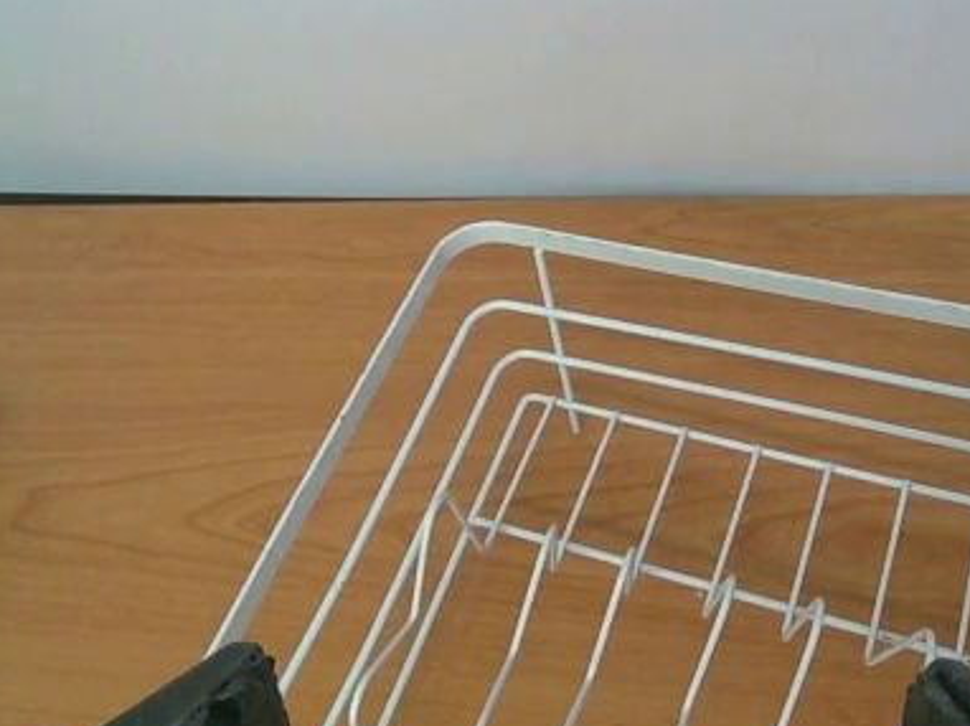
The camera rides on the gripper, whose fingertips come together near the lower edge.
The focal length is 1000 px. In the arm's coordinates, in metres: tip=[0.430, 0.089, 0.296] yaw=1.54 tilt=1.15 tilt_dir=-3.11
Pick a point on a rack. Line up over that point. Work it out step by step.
Rack: pixel (613, 514)
Where the gripper would land: below the image
Gap right in the image ≈ -0.032 m
Gap up in the image ≈ 0.172 m
Image right, in the arm's axes = (cos(yaw), sin(yaw)) = (cos(1.54), sin(1.54)) = (0.031, 1.000)
Image up, in the arm's axes = (-sin(yaw), cos(yaw)) = (-1.000, 0.031)
Move = gap right × image right + gap up × image up = -0.032 × (0.031, 1.000) + 0.172 × (-1.000, 0.031) = (-0.173, -0.027) m
Goal = tip + move = (0.430, 0.089) + (-0.173, -0.027) = (0.257, 0.062) m
Distance to move = √((-0.173)² + (-0.027)²) = 0.175 m
Lined up to begin with (within 0.02 m)? 0.175 ≥ 0.02, so no
